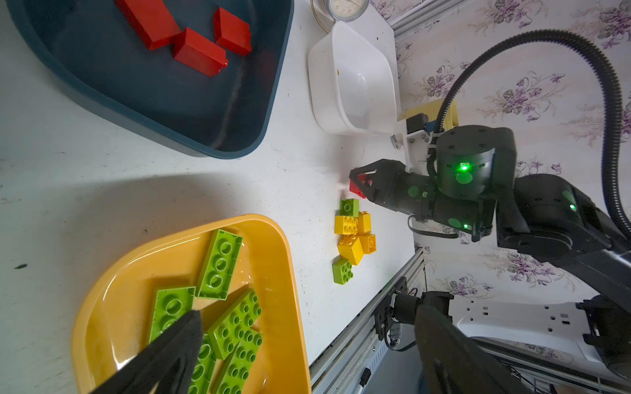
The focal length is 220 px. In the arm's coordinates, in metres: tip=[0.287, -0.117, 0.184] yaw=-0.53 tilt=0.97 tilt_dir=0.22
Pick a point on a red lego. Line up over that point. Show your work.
Red lego: pixel (233, 36)
Where the gripper would land: (175, 269)
Gap right in the image ≈ 0.038 m
Gap up in the image ≈ 0.242 m
Image right, in the arm's axes = (cos(yaw), sin(yaw)) = (cos(-0.53), sin(-0.53)) = (0.863, -0.506)
Image up, in the arm's axes = (-sin(yaw), cos(yaw)) = (0.506, 0.863)
Move = gap right · image right + gap up · image up = 0.038 · (0.863, -0.506) + 0.242 · (0.506, 0.863) = (0.155, 0.190) m
Goal = tip + move = (0.287, -0.117) + (0.155, 0.190) = (0.442, 0.073) m
Distance to move = √(0.155² + 0.190²) = 0.245 m
Lined up to begin with (within 0.02 m)? 0.245 ≥ 0.02, so no
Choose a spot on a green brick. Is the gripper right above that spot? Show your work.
Green brick: pixel (220, 263)
Where the gripper would land: (175, 269)
Gap right in the image ≈ 0.041 m
Gap up in the image ≈ 0.001 m
Image right, in the arm's axes = (cos(yaw), sin(yaw)) = (cos(-0.53), sin(-0.53)) = (0.863, -0.506)
Image up, in the arm's axes = (-sin(yaw), cos(yaw)) = (0.506, 0.863)
Move = gap right · image right + gap up · image up = 0.041 · (0.863, -0.506) + 0.001 · (0.506, 0.863) = (0.036, -0.020) m
Goal = tip + move = (0.287, -0.117) + (0.036, -0.020) = (0.323, -0.137) m
Distance to move = √(0.036² + (-0.020)²) = 0.041 m
Lined up (within 0.02 m)? 0.041 ≥ 0.02, so no
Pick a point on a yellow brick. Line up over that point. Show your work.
Yellow brick: pixel (349, 245)
Where the gripper would land: (175, 269)
Gap right in the image ≈ 0.279 m
Gap up in the image ≈ 0.004 m
Image right, in the arm's axes = (cos(yaw), sin(yaw)) = (cos(-0.53), sin(-0.53)) = (0.863, -0.506)
Image up, in the arm's axes = (-sin(yaw), cos(yaw)) = (0.506, 0.863)
Move = gap right · image right + gap up · image up = 0.279 · (0.863, -0.506) + 0.004 · (0.506, 0.863) = (0.243, -0.138) m
Goal = tip + move = (0.287, -0.117) + (0.243, -0.138) = (0.530, -0.255) m
Distance to move = √(0.243² + (-0.138)²) = 0.279 m
Lined up to begin with (within 0.02 m)? 0.279 ≥ 0.02, so no
